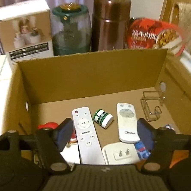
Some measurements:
Q: How wide is the small green-and-white striped cylinder seen at x=102, y=117, for grasping purposes? Use centimeters. Leave out the unit.
A: 3.9
Q: the red button seen at x=76, y=111 vs the brown metal flask seen at x=111, y=21, which is further away
A: brown metal flask
Q: Quick one: depth of the small green-and-white striped cylinder seen at x=102, y=117? Use centimeters. Leave out the unit.
A: 31.7
